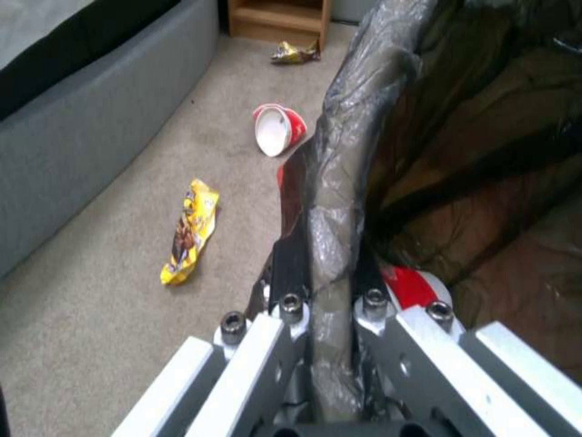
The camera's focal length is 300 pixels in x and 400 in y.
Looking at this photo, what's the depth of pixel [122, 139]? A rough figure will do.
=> It's about 27 inches away.
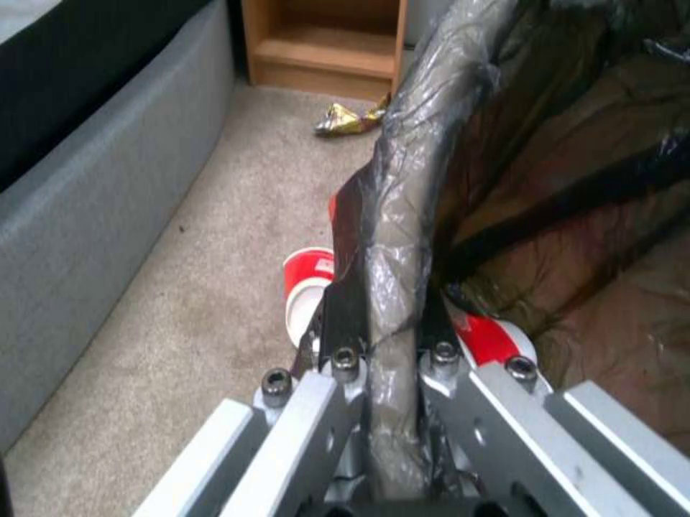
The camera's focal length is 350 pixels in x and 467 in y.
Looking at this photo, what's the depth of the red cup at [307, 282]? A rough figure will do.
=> It's about 19 inches away.
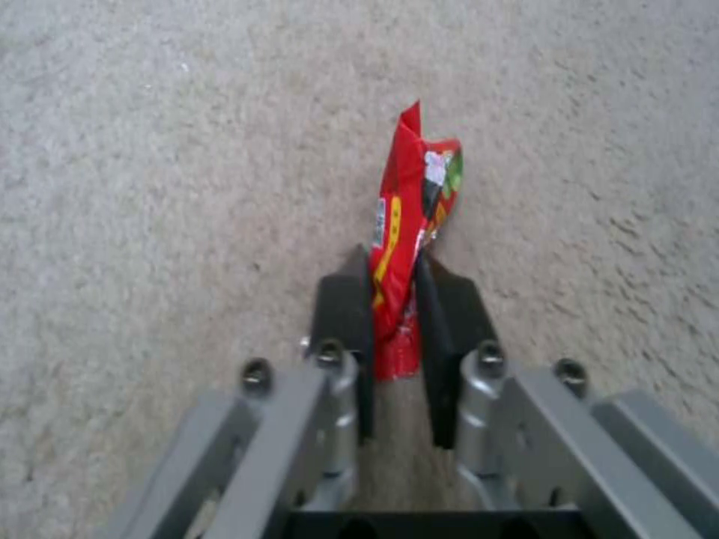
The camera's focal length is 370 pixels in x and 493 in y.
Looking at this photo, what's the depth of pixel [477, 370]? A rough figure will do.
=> It's about 3 inches away.
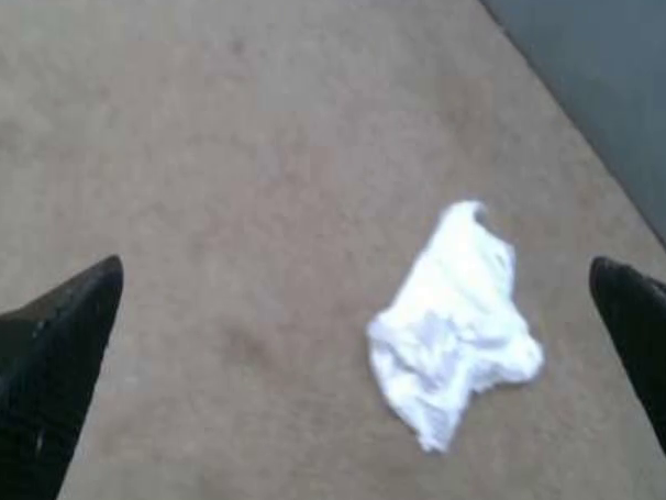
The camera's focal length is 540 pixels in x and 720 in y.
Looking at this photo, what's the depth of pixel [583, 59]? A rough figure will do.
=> It's about 16 inches away.
